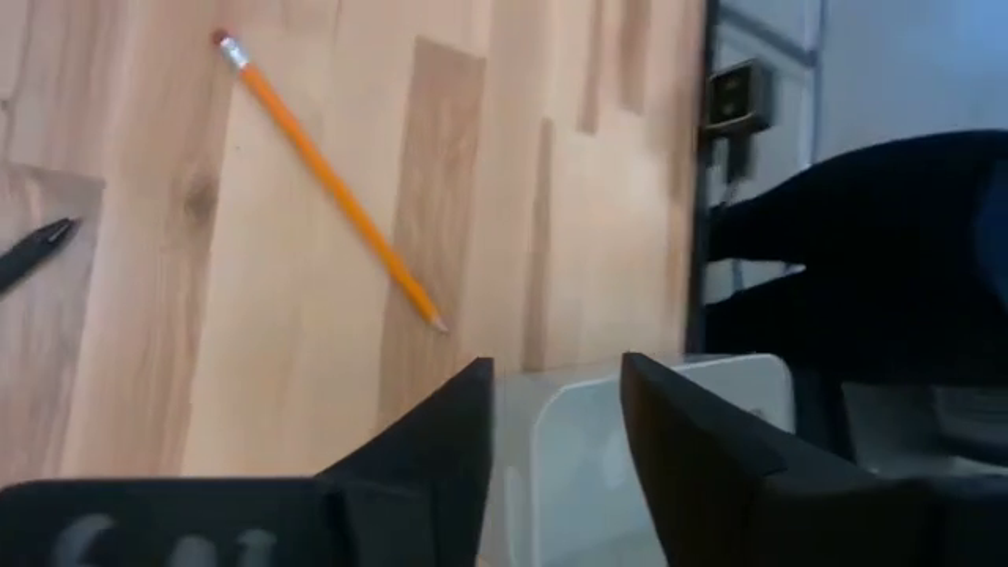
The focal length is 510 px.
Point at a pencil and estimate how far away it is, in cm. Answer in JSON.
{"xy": [254, 79], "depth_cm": 25.1}
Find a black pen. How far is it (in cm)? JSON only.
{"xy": [40, 244], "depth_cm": 21.0}
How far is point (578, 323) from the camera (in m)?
0.349
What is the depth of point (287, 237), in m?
0.260
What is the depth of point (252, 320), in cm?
25.2
